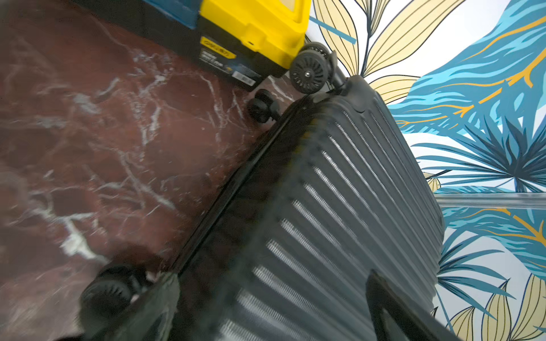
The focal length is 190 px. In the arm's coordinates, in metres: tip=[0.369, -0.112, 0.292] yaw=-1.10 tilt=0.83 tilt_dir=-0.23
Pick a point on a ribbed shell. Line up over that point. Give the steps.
Ribbed shell: pixel (340, 189)
Going straight down, the gripper lands at: (205, 237)
Gap right in the picture ~ 0.118 m
Gap up in the picture ~ 0.044 m
Picture right, in the arm's axes = (cos(yaw), sin(yaw)) = (cos(-1.10), sin(-1.10)) = (0.454, -0.891)
Picture up, in the arm's axes = (-sin(yaw), cos(yaw)) = (0.891, 0.454)
Move = gap right * picture right + gap up * picture up = 0.118 * (0.454, -0.891) + 0.044 * (0.891, 0.454) = (0.093, -0.085) m
Goal = tip + move = (0.369, -0.112) + (0.093, -0.085) = (0.462, -0.197) m
Length of the move = sqrt(0.093**2 + (-0.085)**2) = 0.126 m
Lined up before the move (within 0.02 m)? 0.126 >= 0.02, so no
